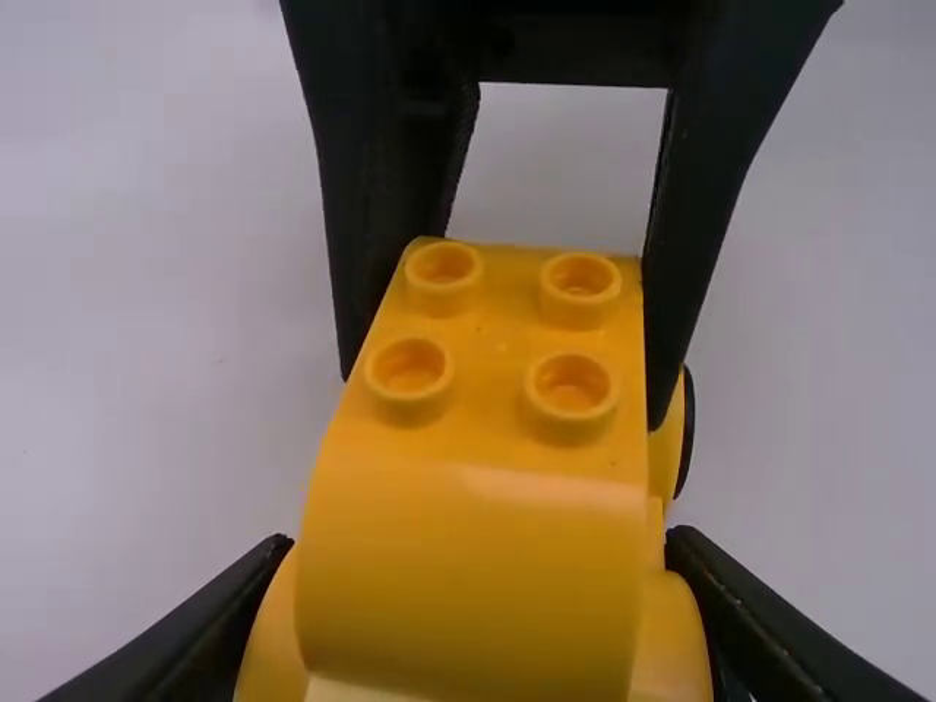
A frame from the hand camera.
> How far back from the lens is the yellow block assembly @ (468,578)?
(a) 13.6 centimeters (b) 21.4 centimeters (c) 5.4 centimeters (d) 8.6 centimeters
(c) 5.4 centimeters
